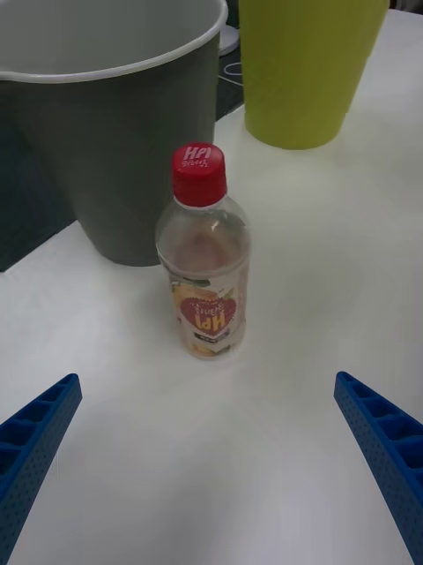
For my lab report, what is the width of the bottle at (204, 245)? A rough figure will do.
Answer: About 6 cm
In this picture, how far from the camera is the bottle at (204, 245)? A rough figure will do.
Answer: About 21 cm
